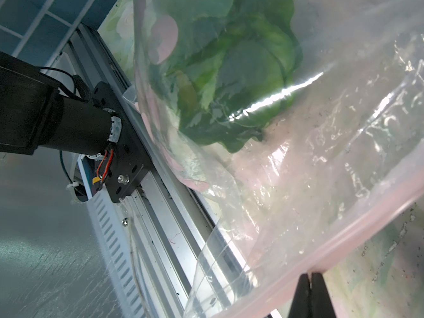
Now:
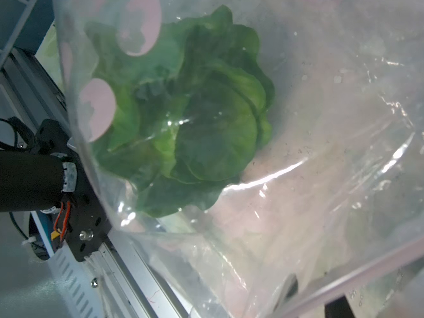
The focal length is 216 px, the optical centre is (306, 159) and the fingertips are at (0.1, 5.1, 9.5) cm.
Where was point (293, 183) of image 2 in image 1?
[310, 142]
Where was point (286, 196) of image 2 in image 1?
[303, 154]
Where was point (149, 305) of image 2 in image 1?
[170, 246]
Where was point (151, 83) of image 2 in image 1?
[206, 20]
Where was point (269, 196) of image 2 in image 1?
[287, 154]
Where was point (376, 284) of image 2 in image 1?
[379, 236]
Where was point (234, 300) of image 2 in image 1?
[244, 241]
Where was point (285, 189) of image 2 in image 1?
[303, 148]
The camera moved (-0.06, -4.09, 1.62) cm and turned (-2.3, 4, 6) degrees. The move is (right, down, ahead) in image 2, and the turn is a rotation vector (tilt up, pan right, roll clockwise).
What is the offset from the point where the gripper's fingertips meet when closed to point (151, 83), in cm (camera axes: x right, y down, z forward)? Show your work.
In image 1: (206, 20)
Lens distortion: small, but non-square pixels can throw off triangulation
Estimated depth ≈ 14.4 cm
Right of the camera ≈ -10.4 cm
Down from the camera ≈ -4.7 cm
Offset = (right, down, depth) − fingertips = (-10.4, -4.7, 14.4) − (0.1, 5.1, 9.5) = (-10.5, -9.8, 4.9) cm
Would closing now pinch that exact spot? no
